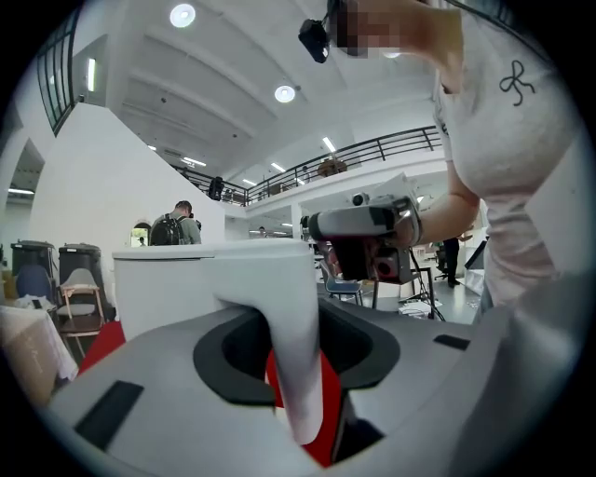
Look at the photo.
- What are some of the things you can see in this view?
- People, chairs, a backpack, railings, ceiling lights, white equipment
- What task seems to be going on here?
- Unclear; perhaps someone operating a hand-held device
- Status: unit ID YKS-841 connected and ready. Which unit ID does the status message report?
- YKS-841
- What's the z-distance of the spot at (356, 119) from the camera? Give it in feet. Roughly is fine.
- Roughly 11 ft.
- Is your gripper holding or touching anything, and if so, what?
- A smooth white part reaches down between the dark curved pieces in front of me, but I can't tell whether I'm gripping it.
